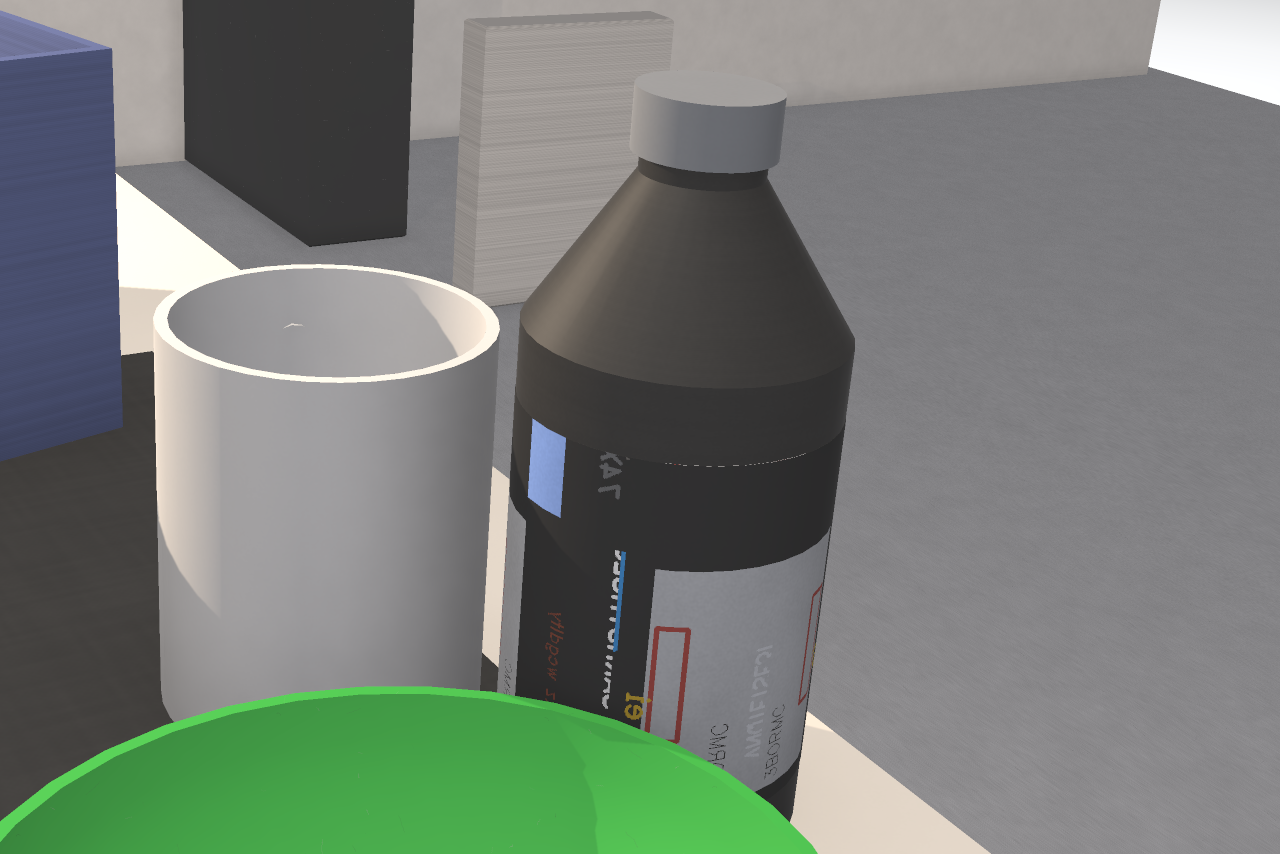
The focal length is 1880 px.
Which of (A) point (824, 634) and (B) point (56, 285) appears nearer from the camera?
(B) point (56, 285)

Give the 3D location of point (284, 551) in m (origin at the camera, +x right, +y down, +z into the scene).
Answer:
(-0.077, 0.027, 0.406)

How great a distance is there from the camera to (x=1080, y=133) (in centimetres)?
480.9

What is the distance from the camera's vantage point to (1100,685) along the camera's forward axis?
2.201 meters

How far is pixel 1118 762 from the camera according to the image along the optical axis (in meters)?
2.048

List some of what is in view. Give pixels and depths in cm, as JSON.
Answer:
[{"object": "bottle", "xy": [680, 446], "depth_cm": 36.1}]

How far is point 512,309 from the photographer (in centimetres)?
323.4

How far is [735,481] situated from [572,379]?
3.7cm

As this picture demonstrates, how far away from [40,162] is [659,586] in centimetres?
26.7

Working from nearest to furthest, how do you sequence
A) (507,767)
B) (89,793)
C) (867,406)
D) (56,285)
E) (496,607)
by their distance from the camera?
(89,793) < (507,767) < (496,607) < (56,285) < (867,406)

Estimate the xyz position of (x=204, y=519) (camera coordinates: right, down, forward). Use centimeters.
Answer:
(-9.5, 2.0, 41.0)

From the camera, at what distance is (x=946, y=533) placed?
2548 mm

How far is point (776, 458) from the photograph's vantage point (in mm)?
367

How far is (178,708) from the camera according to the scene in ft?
1.435

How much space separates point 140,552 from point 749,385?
229mm

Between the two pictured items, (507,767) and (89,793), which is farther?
(507,767)

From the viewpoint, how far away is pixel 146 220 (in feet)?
2.606

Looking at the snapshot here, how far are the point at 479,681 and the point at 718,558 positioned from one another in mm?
112
